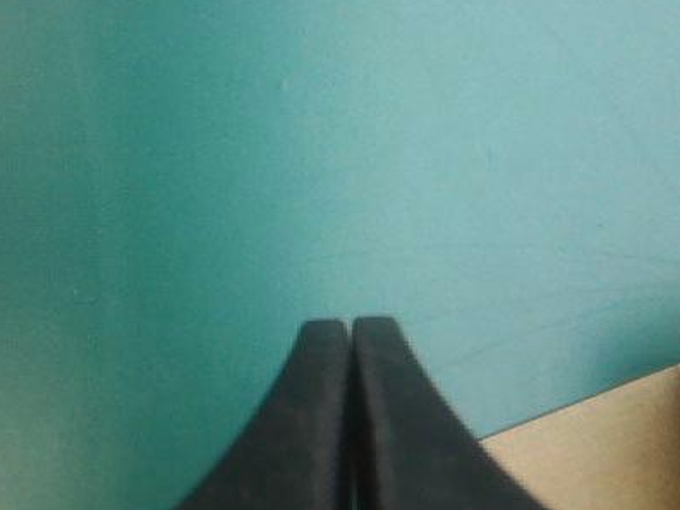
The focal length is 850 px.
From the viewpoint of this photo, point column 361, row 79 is 32 centimeters away.
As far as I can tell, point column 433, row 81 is 32 centimeters from the camera.
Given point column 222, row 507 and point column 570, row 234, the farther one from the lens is point column 570, row 234.
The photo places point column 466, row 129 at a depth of 32 centimeters.
